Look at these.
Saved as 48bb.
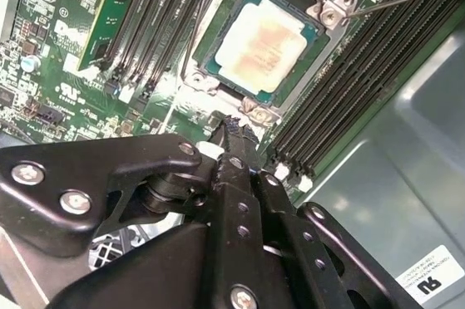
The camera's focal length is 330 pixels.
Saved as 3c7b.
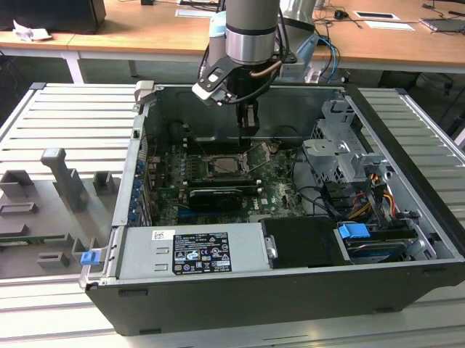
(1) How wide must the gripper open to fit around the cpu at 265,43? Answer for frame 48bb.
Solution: Just about 44 mm.
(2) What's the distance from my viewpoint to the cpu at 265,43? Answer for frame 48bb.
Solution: Maybe 190 mm.
